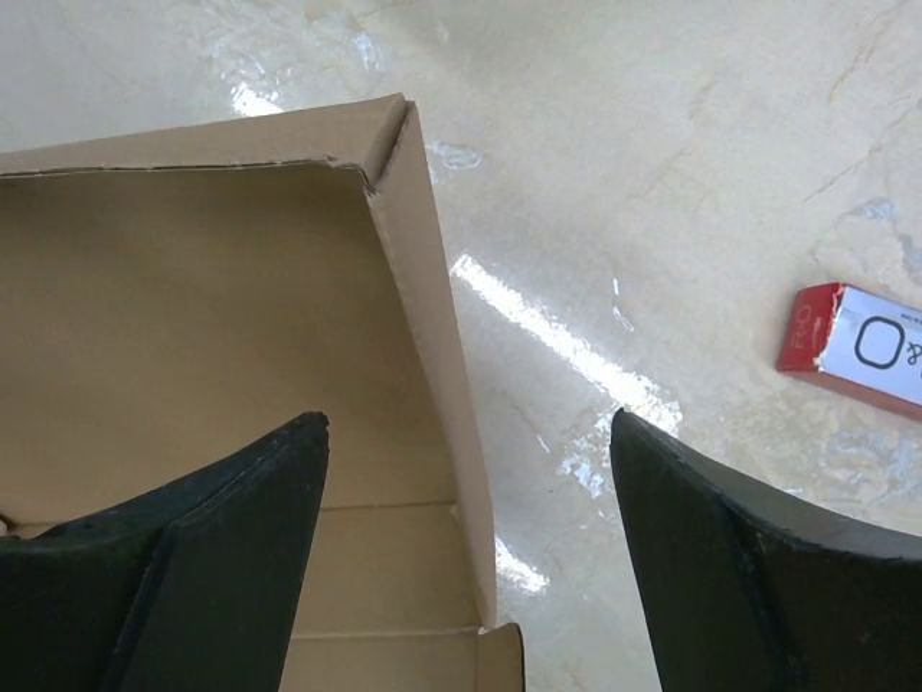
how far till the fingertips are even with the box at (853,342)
Close to 107 millimeters.

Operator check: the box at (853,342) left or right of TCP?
That's right.

